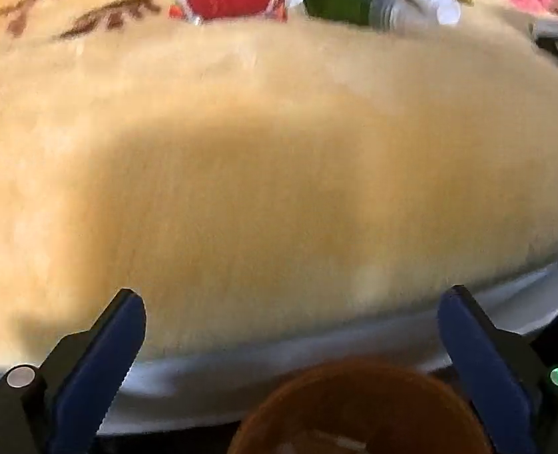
For this image, determine the depth of pixel (365,239). About 0.143 metres.
How far away does pixel (455,185) sit from the point where this was shot? About 0.148 metres.
Tell me if pixel (327,121) is nearer to the camera than 0.22 metres. Yes.
Pixel (293,323) vs pixel (399,38), which is nearer the lens? Pixel (293,323).
Pixel (365,239) and pixel (455,185): distance? About 0.043 metres.
